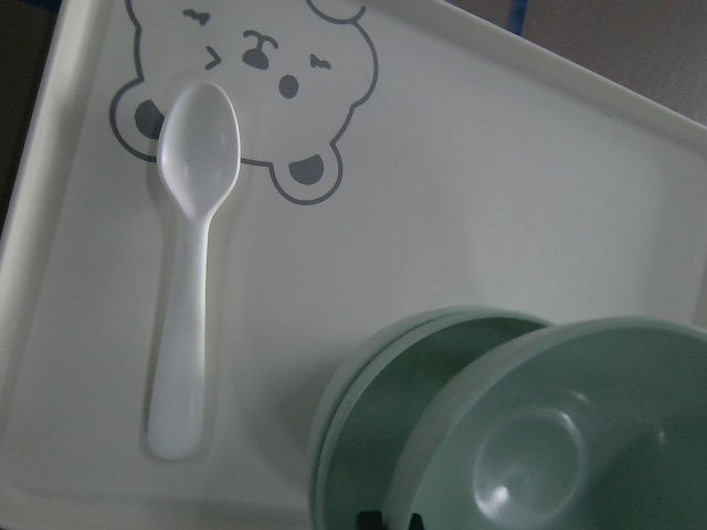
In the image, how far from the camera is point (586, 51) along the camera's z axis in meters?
0.29

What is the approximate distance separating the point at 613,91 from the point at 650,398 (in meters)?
0.18

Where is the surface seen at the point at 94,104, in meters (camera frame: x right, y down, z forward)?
(-0.106, -0.067, 0.209)

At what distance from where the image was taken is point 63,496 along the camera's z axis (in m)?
0.21

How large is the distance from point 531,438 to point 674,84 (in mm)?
251

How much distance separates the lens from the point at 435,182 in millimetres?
263

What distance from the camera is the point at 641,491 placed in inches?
7.65

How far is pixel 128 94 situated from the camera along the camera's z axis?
0.699 ft

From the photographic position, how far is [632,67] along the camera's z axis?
11.95 inches

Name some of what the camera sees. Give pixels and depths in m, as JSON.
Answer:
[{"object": "white plastic spoon", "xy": [193, 277], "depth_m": 0.219}, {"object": "top bowl", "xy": [574, 443], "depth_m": 0.198}]

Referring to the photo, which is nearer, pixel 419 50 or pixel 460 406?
pixel 460 406

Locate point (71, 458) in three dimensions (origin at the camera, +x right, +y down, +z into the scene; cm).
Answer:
(-11.8, 7.9, 21.3)

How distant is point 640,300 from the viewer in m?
0.31

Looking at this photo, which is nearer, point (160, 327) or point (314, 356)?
point (160, 327)

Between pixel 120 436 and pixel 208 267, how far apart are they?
8.1cm

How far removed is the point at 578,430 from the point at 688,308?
0.18 metres

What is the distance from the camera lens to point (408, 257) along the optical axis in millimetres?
260
